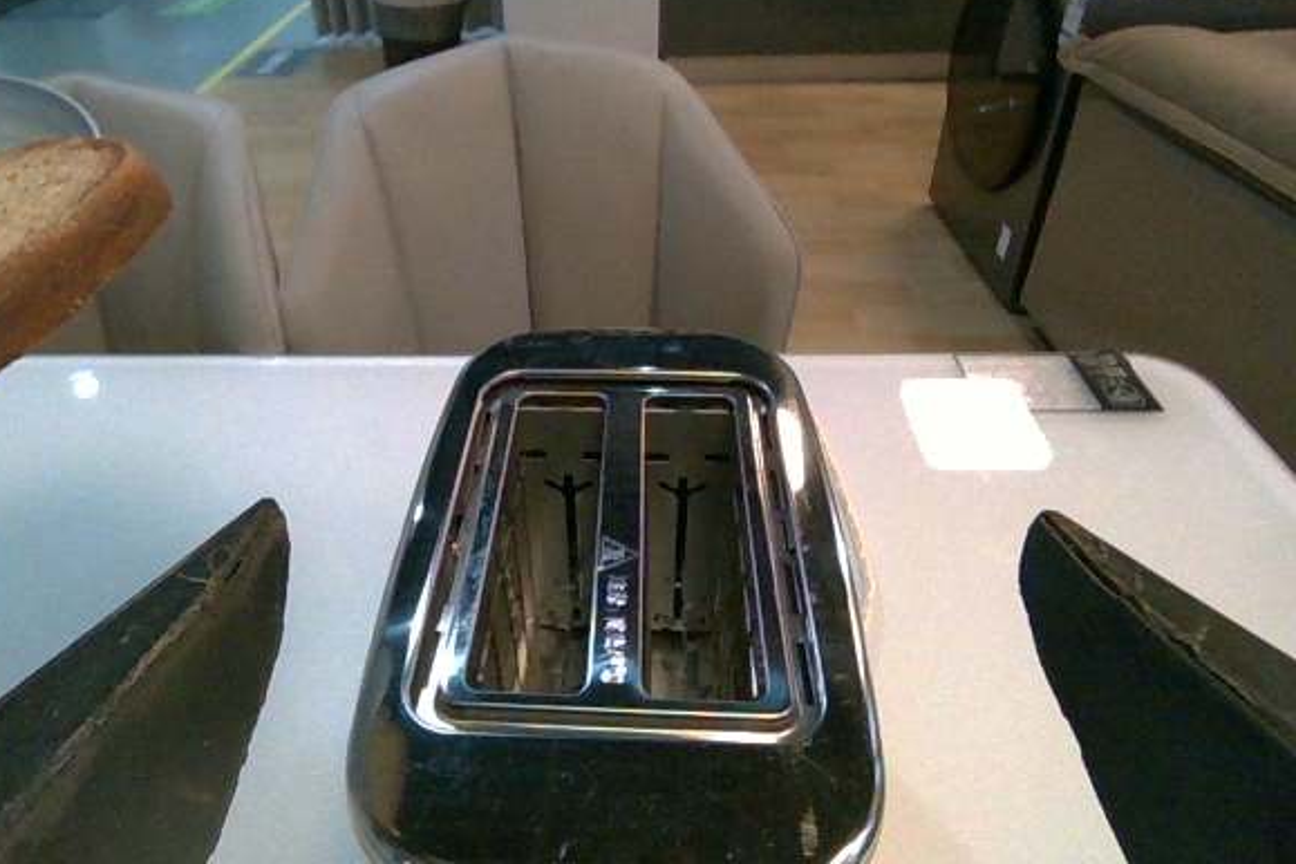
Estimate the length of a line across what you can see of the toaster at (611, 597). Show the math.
Actual span ≈ 13.1 cm
Endpoints: (386, 597), (858, 597)
Span in pixels = 858 − 386 = 472 px
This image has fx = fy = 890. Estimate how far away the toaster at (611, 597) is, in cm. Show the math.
Distance = focal length × actual span / span in pixels = 890 × 13.1 / 472 = 24.7 cm
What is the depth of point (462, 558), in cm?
26.1
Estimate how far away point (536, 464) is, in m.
0.329
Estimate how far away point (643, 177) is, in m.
0.860
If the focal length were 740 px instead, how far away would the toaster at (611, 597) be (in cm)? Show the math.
Distance = focal length × actual span / span in pixels = 740 × 13.1 / 472 = 20.5 cm
